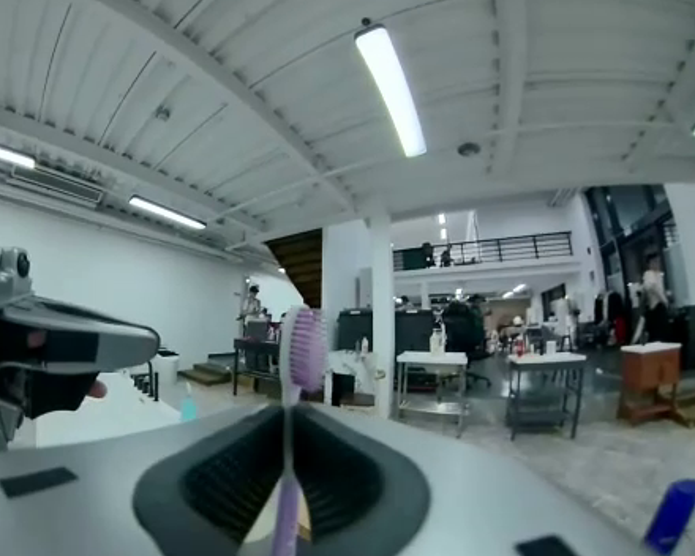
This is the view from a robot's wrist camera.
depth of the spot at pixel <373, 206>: 3.25 m.
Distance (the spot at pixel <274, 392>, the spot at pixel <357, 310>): 1.76 m.
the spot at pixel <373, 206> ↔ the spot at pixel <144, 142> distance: 2.88 m.
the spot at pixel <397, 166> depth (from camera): 2.70 m.
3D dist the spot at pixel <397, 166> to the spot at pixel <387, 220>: 0.71 m.
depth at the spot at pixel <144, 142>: 1.70 m.
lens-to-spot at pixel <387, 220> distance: 3.17 m.
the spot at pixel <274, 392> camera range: 3.26 m.
